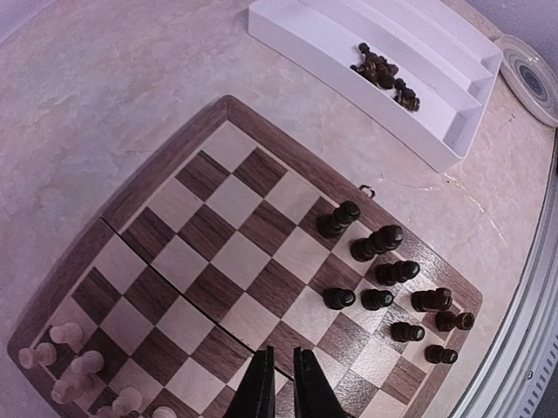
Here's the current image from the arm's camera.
Question: Not the pixel distance, the real one: how far is the surface at (300, 30) from the surface at (348, 296)?
Answer: 288 mm.

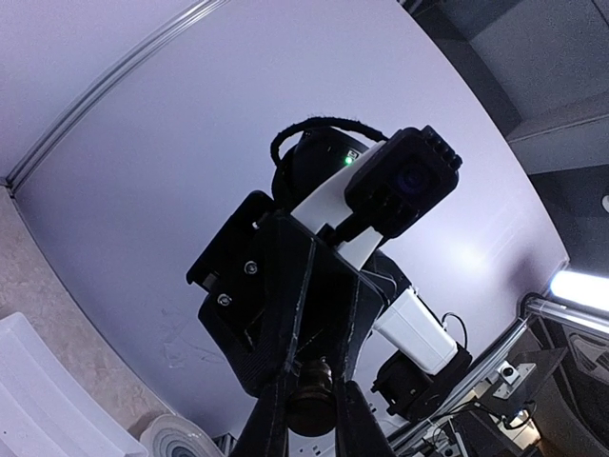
Question: Not the pixel distance, the real one: how far is the surface at (389, 191) from the surface at (550, 258)?
Answer: 836 mm.

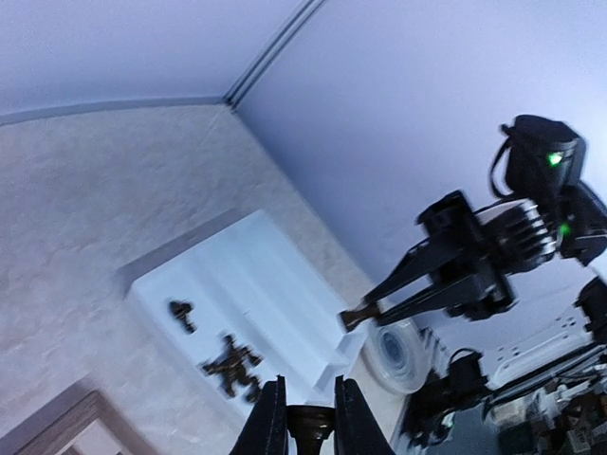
Question: Not the pixel distance, the real one: how far is the surface at (505, 294) from the surface at (276, 42)?
Answer: 697 mm.

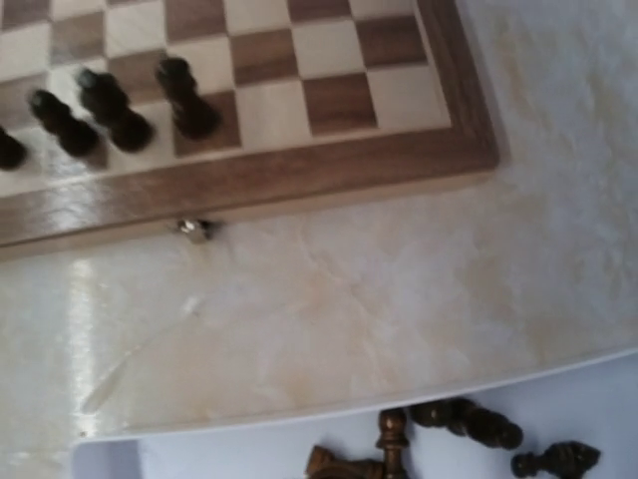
Question: Not the pixel distance, the real one: how far is the surface at (426, 115) from the surface at (330, 30)?
Answer: 62 mm.

